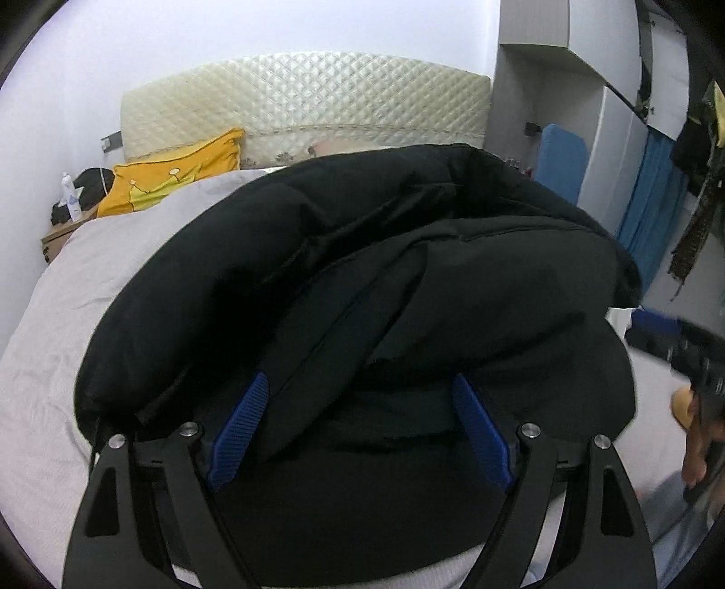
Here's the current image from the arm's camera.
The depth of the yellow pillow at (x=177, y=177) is 747 millimeters.
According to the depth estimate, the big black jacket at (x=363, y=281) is 112 millimeters from the camera.
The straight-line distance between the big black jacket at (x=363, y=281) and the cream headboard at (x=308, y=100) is 1132 millimeters.
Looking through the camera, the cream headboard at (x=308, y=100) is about 902 millimeters away.
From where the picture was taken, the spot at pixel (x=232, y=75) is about 745 millimeters away.
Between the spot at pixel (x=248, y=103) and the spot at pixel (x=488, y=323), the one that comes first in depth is the spot at pixel (x=488, y=323).
